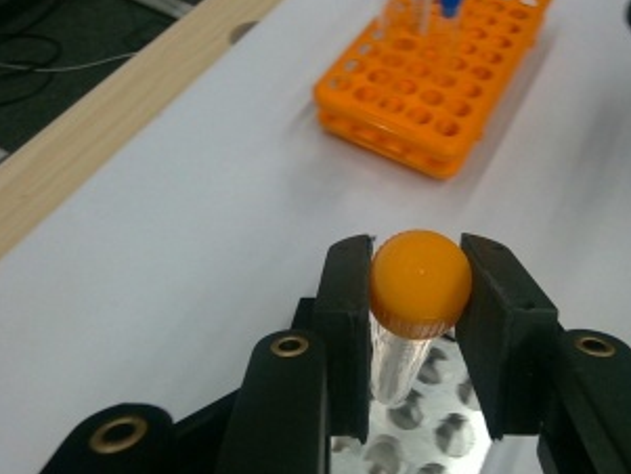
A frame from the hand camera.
How far is the orange cap at (420, 271) from where the picture was taken? Tell me briefly. -> Estimated at 0.085 meters.
Edge to edge, how wide is the orange cap at (420, 271)? Tell me briefly. -> That'd be about 0.019 meters.
